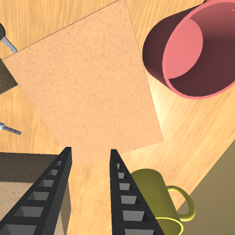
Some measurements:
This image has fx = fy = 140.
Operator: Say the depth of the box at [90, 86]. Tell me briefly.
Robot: The z-distance from the camera to the box at [90, 86] is 20.0 cm.
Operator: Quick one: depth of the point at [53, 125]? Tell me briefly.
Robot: The point at [53, 125] sits 22.5 cm from the camera.
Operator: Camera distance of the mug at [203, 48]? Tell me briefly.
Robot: Measured from the camera, the mug at [203, 48] is 20.6 cm away.
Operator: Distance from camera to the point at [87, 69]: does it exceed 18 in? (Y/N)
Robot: N
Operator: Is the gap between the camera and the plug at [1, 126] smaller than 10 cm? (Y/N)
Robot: N
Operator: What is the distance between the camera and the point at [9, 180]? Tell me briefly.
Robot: The distance from the camera to the point at [9, 180] is 21.9 cm.
